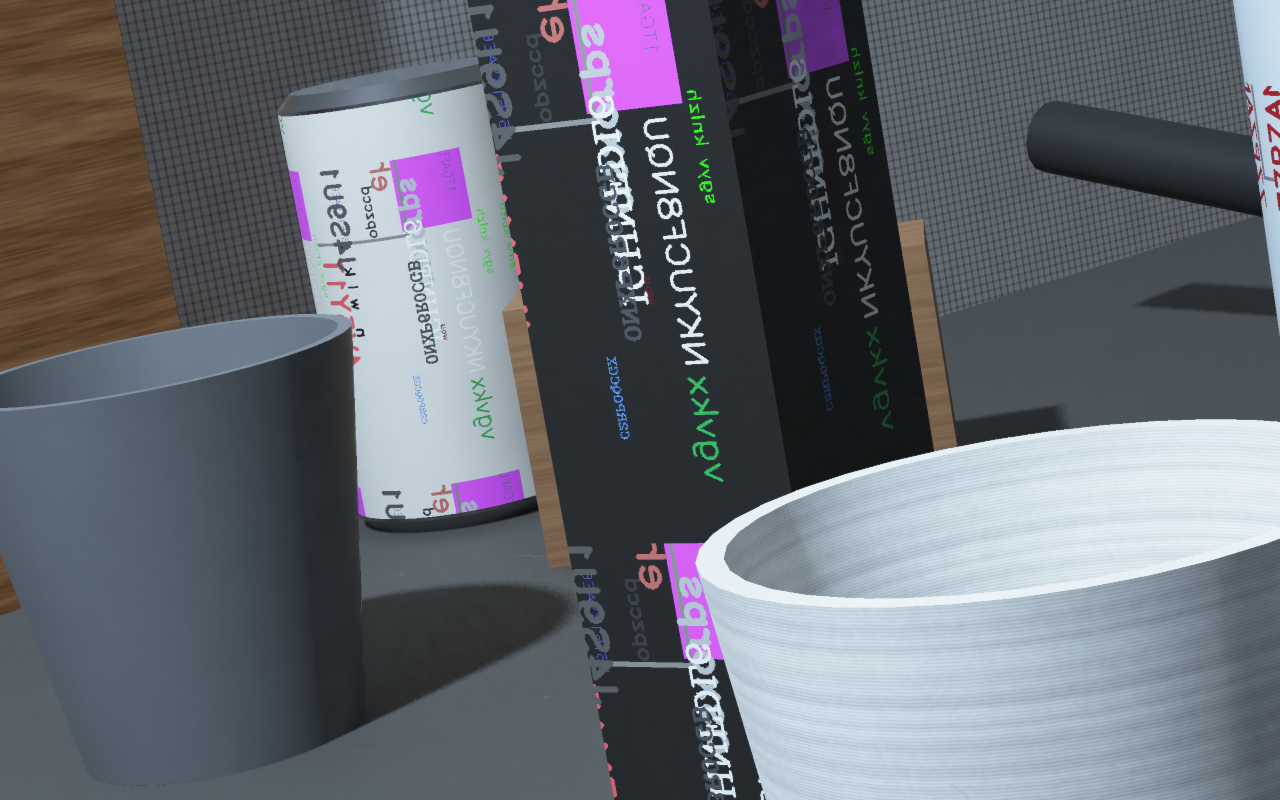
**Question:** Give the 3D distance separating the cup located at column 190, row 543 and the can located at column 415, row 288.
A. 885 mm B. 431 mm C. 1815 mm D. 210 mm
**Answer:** D

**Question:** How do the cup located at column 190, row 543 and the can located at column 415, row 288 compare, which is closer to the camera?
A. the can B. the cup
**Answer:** B

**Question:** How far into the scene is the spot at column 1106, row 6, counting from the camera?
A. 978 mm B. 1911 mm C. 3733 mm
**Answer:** C

